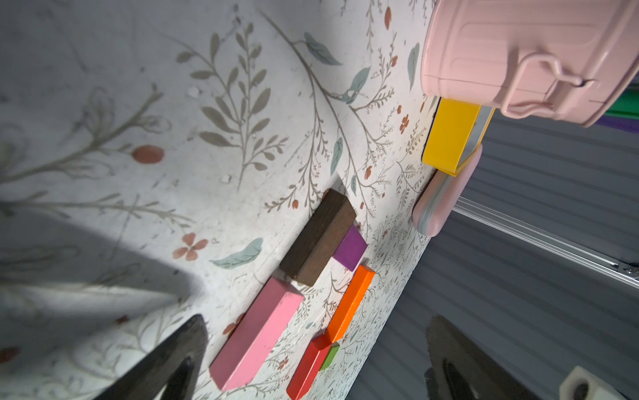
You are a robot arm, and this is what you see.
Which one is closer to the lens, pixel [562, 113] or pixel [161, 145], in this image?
Pixel [161, 145].
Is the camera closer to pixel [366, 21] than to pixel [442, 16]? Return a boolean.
True
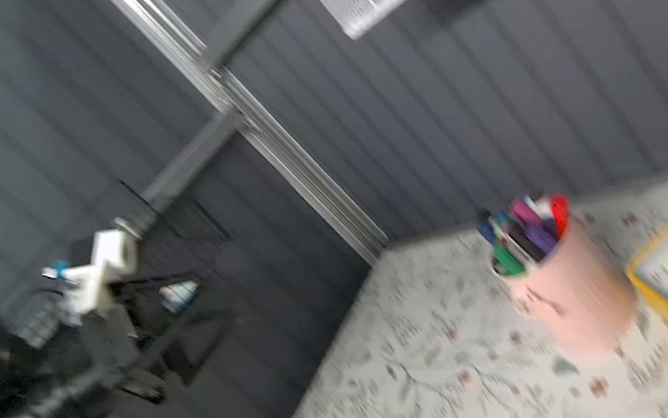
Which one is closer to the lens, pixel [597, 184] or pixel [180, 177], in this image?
Pixel [597, 184].
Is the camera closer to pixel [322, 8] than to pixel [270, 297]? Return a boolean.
True
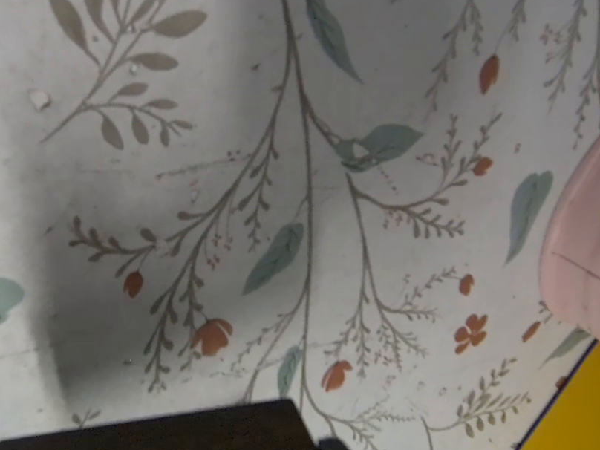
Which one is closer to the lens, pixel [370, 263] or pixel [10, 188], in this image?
Pixel [10, 188].
